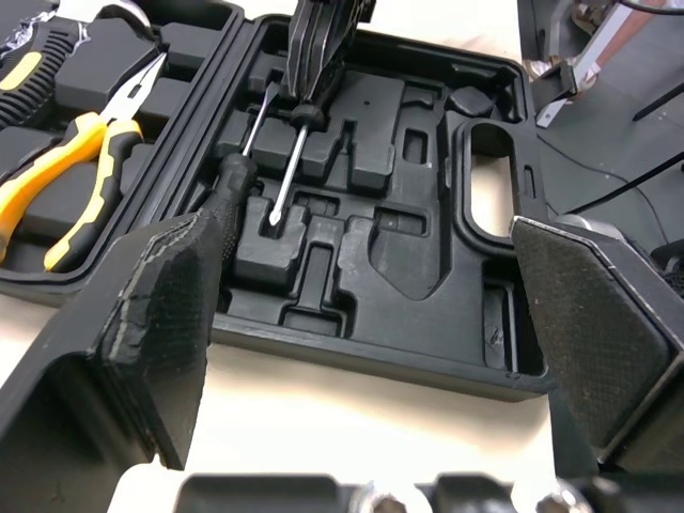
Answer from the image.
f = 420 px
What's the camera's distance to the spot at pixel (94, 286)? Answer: 6.2 cm from the camera.
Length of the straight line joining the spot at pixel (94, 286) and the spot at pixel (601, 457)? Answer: Around 8.6 cm.
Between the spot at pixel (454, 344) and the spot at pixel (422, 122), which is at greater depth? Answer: That would be the spot at pixel (422, 122).
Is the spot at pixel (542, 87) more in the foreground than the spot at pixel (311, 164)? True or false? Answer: false
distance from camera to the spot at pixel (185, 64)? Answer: That's 25.6 cm.
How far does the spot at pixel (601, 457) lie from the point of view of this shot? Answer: 7.0 cm from the camera.
